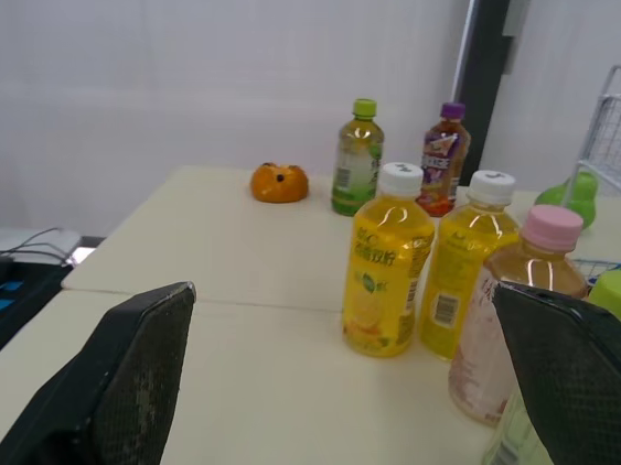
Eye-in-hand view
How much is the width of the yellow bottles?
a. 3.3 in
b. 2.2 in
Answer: b
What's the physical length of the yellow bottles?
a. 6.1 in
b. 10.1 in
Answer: a
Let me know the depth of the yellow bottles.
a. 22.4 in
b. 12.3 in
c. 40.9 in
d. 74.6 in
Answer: b
